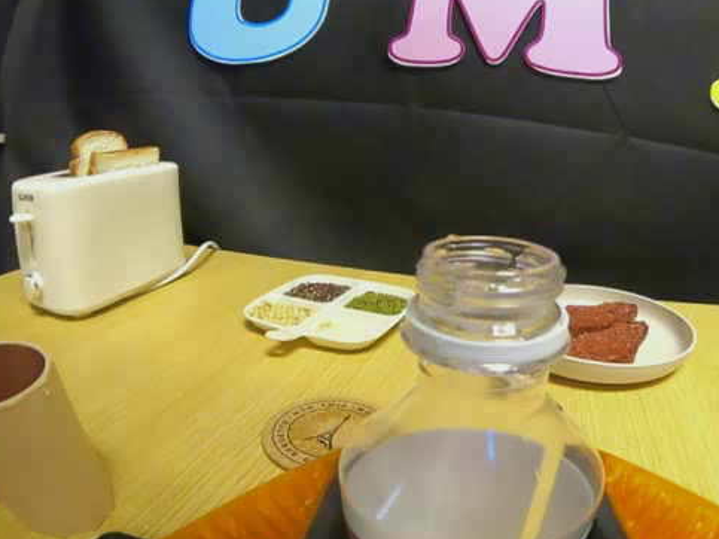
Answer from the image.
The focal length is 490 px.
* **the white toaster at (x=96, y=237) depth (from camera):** 48.0 cm
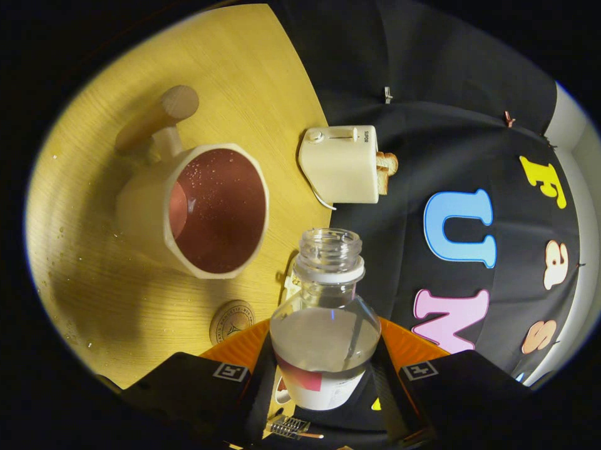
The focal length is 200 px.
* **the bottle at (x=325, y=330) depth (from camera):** 8.7 cm
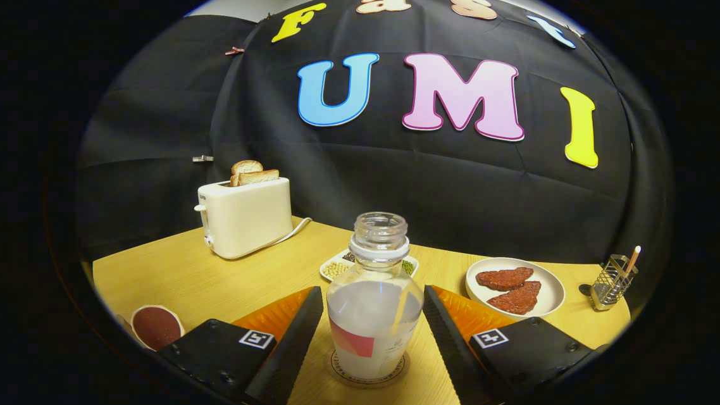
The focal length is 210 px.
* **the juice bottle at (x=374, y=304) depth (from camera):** 10.4 cm
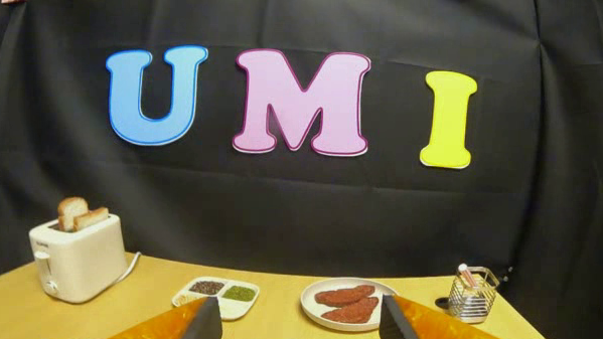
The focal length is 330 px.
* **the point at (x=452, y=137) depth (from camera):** 82.3 cm
